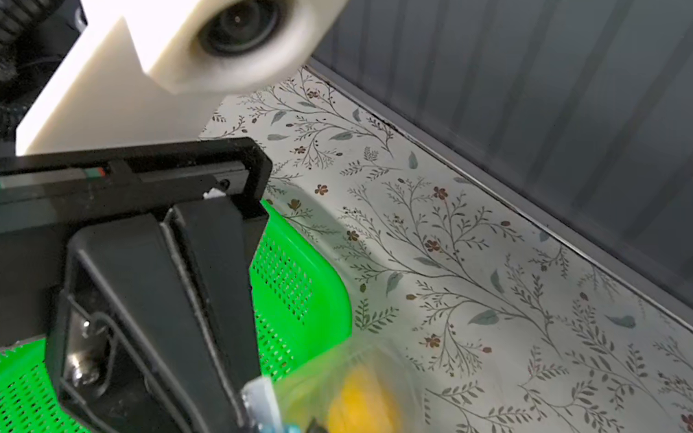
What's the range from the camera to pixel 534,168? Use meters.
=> I'd say 0.591 meters.
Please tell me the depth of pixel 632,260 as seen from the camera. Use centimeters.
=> Roughly 56.6 centimeters.
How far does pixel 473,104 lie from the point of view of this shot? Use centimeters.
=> Maybe 60.3 centimeters.
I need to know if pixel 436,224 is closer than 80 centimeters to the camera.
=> Yes
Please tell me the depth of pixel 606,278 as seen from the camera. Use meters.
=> 0.539 meters, roughly.
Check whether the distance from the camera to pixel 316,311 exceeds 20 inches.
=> No
